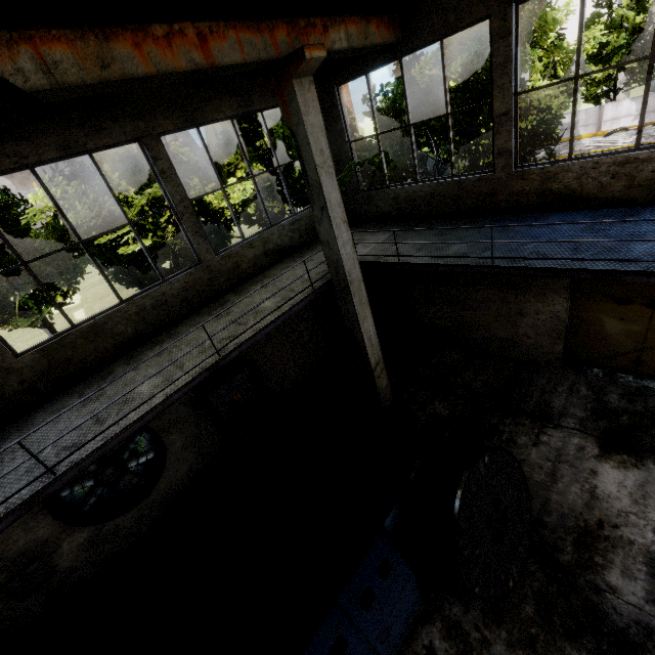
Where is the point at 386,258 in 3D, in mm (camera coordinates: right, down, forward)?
(1289, -1513, 7172)

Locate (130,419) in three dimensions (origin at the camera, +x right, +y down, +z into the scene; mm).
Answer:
(-2864, 1332, 4762)

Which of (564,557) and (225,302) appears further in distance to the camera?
(225,302)

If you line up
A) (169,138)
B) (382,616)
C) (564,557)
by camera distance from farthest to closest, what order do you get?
(169,138), (564,557), (382,616)

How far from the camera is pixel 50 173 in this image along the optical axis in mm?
52969

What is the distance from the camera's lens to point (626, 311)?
7.10m

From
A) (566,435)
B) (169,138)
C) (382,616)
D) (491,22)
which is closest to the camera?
(382,616)

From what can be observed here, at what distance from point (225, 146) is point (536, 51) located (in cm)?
1496

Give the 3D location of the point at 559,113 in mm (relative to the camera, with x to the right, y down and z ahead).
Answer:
(8107, -7498, 11453)

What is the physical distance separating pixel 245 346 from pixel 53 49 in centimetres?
429

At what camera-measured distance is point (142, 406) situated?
4945mm

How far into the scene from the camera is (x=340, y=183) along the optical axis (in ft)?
32.1

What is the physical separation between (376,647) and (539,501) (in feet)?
12.6

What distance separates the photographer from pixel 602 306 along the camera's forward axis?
7.36m

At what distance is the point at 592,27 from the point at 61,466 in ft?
110

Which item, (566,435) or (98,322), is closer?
(98,322)

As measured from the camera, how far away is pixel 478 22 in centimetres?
592

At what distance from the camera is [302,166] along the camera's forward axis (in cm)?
600

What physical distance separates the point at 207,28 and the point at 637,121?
88.2 feet

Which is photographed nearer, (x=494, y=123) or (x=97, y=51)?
(x=97, y=51)

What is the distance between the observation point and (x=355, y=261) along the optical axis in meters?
6.86

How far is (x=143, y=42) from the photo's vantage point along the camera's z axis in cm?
365

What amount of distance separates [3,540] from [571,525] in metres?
9.96
